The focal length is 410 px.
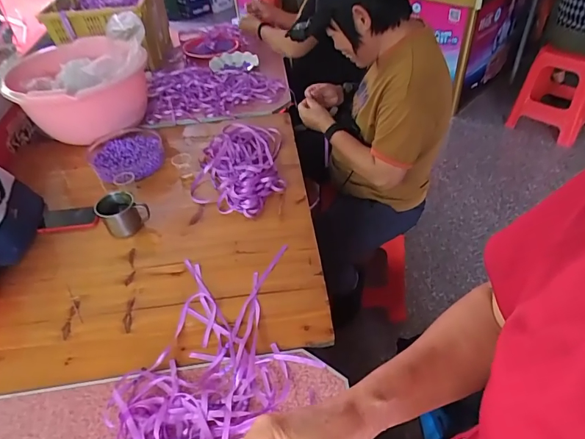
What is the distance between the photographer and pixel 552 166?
1.900 meters

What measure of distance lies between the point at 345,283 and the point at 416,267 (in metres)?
0.460

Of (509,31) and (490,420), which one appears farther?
(509,31)

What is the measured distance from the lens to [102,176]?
1131 mm

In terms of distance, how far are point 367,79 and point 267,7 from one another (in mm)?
876

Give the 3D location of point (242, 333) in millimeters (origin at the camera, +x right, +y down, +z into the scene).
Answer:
(-91, 208, 747)

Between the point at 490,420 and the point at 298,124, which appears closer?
the point at 490,420

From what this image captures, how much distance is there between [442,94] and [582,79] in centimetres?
130.0

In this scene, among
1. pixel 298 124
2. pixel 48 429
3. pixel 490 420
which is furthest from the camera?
pixel 298 124

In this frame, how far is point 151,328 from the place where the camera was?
2.573ft

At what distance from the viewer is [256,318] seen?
77.8 cm

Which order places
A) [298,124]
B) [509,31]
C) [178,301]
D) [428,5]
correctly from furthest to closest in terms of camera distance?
[509,31] → [428,5] → [298,124] → [178,301]

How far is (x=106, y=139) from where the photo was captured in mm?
1264

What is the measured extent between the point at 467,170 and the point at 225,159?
135.8 cm

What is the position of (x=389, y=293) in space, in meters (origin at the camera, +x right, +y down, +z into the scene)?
(0.354, 0.267, 1.463)

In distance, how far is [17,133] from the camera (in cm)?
134.6

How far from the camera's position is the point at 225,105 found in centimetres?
134.3

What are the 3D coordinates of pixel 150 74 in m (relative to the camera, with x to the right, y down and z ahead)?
(-0.529, -0.540, 1.583)

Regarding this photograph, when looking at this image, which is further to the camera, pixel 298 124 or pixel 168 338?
pixel 298 124

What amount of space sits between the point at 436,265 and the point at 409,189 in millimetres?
656

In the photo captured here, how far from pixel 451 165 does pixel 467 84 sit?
49.0 cm

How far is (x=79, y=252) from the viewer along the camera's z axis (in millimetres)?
951

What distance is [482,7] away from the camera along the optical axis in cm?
179.4
